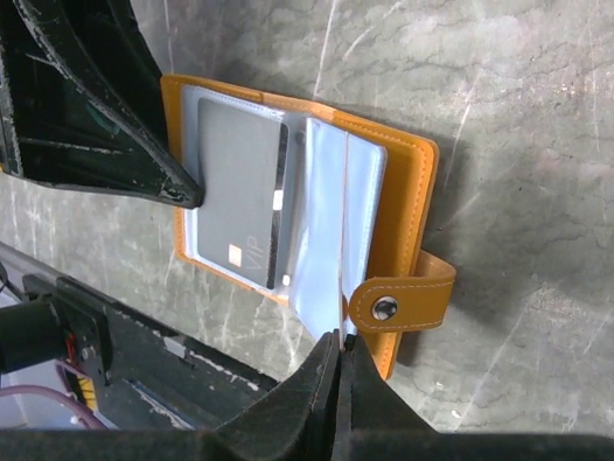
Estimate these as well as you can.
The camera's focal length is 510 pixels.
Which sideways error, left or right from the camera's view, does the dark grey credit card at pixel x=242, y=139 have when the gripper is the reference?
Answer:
left
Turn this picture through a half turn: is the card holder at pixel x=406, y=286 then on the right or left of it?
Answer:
left
